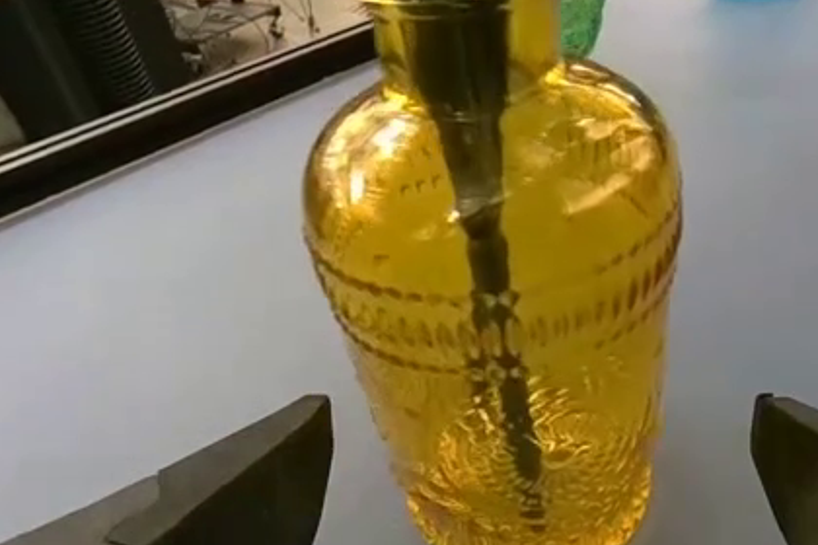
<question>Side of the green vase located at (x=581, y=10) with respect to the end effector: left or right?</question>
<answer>Right.</answer>
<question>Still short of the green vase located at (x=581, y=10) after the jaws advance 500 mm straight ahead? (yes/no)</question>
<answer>No.</answer>
